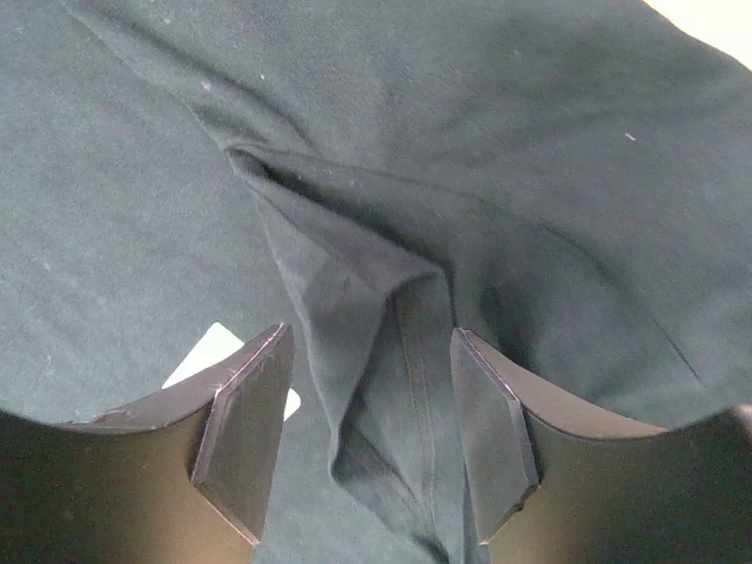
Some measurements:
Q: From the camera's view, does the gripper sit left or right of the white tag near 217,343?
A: Right
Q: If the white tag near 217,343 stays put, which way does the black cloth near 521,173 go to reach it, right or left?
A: Left
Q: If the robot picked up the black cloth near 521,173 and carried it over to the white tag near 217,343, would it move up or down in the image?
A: Down
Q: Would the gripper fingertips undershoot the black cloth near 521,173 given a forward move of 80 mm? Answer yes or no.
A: No
